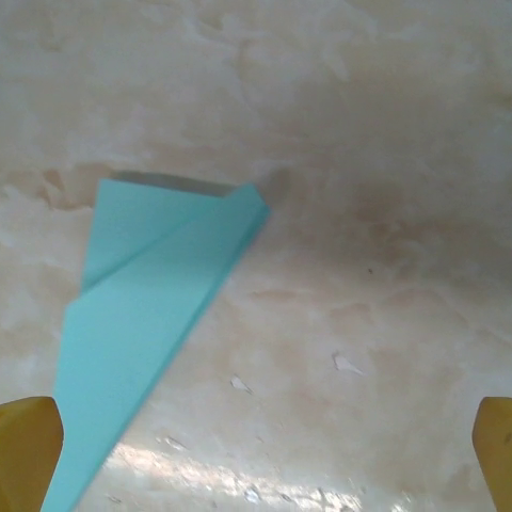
Nudging the turquoise paper plane near 157,267 sideways with fingers on its left side in the camera's view: toward the gripper or away from the gripper?
toward the gripper
To nest the small white fleck near 342,363 onto the turquoise paper plane near 157,267, which horizontal direction must the small white fleck near 342,363 move as the camera sees it: left or right?
left
Cutting the print down the middle and keeping only the right piece, would you still have most of the small white fleck near 342,363?
yes
In a NumPy image array indexed as img[row, col] with row 0 at the top, is the row index of the turquoise paper plane near 157,267 smaller than that of the small white fleck near 342,363?
yes
